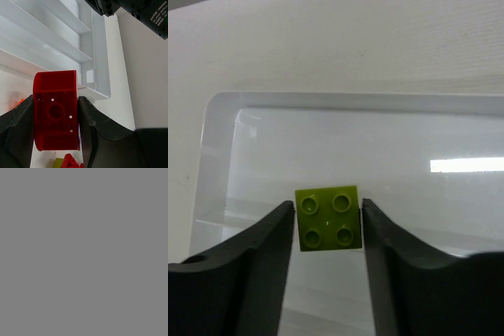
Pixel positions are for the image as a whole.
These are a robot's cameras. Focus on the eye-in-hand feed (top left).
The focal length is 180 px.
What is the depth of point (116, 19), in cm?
84.3
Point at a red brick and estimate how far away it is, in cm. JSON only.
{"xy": [56, 123], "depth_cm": 12.9}
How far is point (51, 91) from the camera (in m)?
0.129
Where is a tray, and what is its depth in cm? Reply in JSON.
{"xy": [34, 22], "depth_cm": 29.0}
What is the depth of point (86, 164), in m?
0.097
